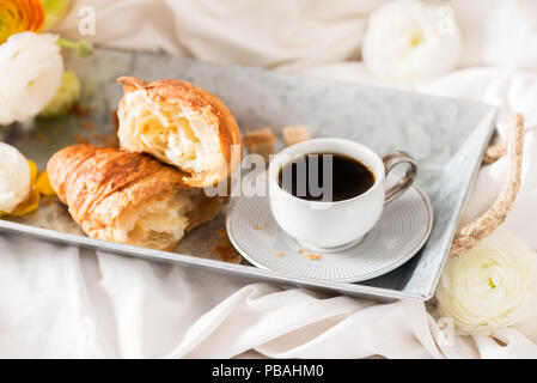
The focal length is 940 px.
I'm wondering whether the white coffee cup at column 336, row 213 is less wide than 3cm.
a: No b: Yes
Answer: a
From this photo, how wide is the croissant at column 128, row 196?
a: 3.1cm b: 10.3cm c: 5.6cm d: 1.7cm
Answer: c
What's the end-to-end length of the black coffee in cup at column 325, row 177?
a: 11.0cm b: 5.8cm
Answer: b
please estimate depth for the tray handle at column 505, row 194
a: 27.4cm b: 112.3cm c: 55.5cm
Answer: c
